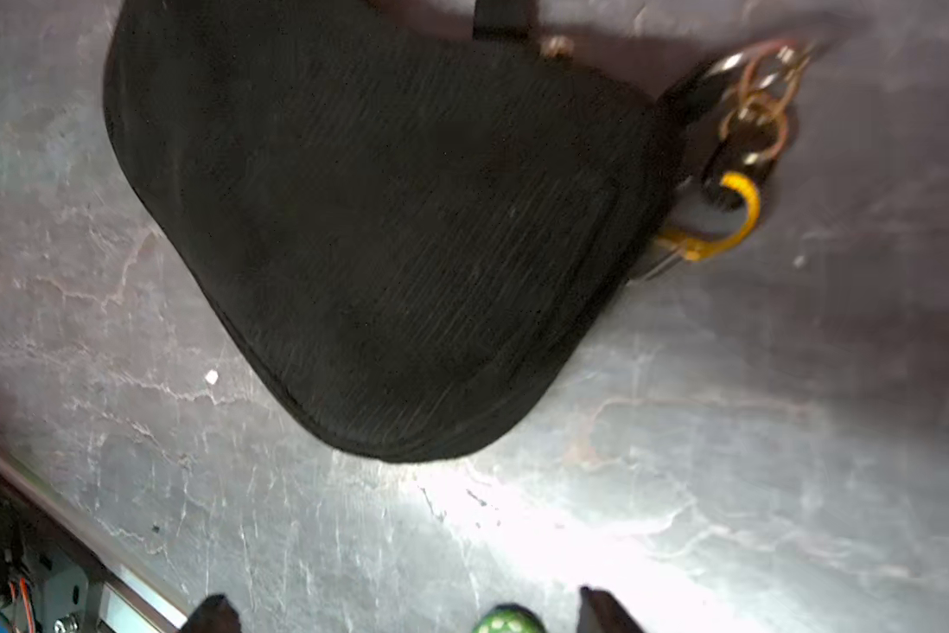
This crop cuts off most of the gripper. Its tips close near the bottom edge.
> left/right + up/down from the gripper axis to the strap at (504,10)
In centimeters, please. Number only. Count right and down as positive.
(3.6, -8.0)
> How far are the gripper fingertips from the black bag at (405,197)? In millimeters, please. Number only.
131
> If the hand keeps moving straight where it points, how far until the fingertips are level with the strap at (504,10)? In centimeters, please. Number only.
16.8
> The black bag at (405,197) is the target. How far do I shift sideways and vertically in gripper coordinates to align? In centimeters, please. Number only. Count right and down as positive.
(0.1, -2.8)
